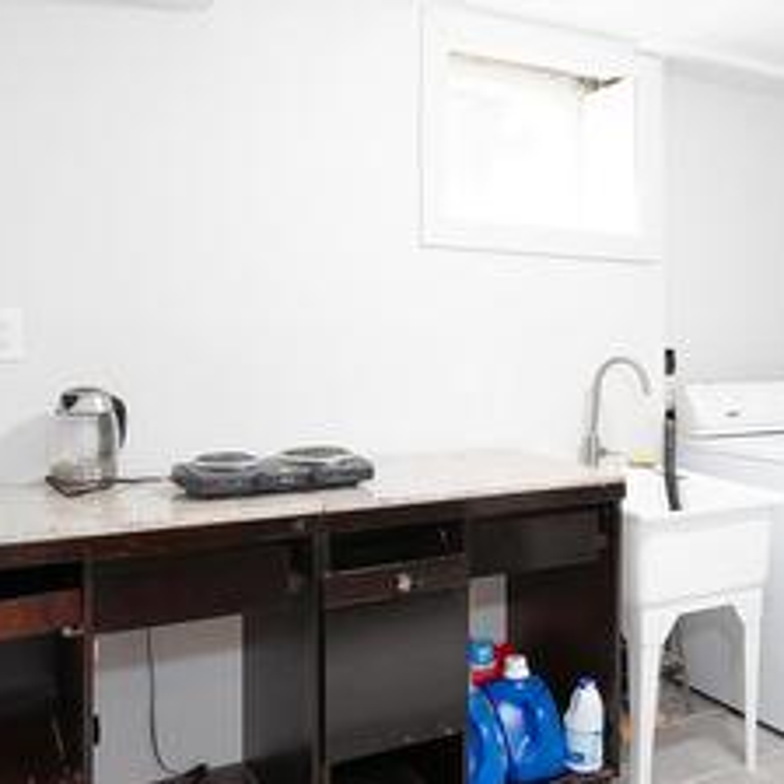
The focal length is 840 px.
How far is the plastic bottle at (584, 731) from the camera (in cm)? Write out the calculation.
Edge pixels: (584, 677), (584, 774)
True size ≈ 24.9 cm
Size in the image = 774 - 677 = 97 px
Distance = focal length × true size / size in the image = 840 × 24.9 / 97 = 215.6 cm
